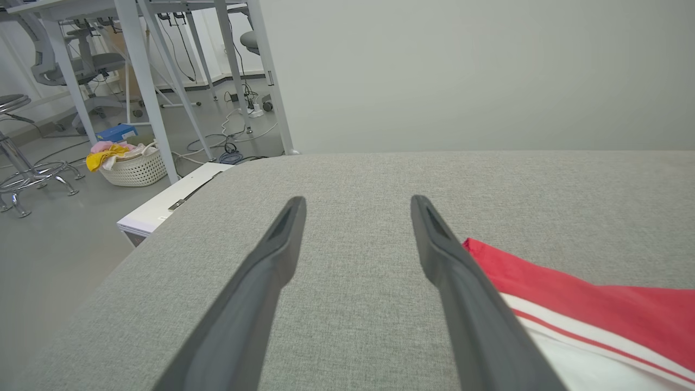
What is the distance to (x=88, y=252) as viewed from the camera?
0.92 metres

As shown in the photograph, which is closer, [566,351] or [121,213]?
[566,351]

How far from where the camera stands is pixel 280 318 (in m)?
0.21

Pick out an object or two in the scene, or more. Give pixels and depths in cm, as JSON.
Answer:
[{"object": "garment", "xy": [598, 304], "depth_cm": 16.5}, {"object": "laundry basket", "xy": [133, 163], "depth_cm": 113.2}]

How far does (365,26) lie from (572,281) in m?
0.56

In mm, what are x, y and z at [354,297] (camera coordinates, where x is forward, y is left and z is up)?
(219, -5, -93)

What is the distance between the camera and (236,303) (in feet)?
0.20

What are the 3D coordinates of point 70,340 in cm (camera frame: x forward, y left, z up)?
(22.4, 25.5, -14.2)

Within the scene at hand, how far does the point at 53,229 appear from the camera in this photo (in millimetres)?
1073

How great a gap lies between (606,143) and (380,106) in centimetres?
52.0

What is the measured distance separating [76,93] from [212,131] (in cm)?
68.6

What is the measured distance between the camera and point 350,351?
18.7 centimetres

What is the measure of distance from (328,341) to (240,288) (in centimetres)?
15.7

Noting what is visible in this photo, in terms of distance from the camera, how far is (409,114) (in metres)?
0.64

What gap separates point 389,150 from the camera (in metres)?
0.70

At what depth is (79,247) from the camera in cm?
95.0

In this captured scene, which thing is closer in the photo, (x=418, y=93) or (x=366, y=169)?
(x=366, y=169)

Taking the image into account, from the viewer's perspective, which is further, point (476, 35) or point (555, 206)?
point (476, 35)
